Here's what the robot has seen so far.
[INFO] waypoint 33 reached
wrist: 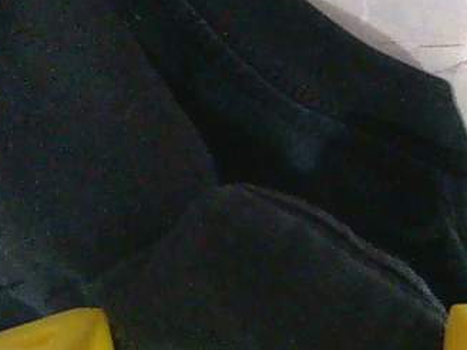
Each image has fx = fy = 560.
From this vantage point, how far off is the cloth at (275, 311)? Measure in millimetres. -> 98
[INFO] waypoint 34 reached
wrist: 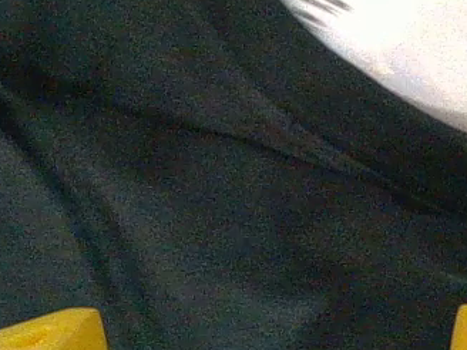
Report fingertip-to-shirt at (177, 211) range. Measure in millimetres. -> 68
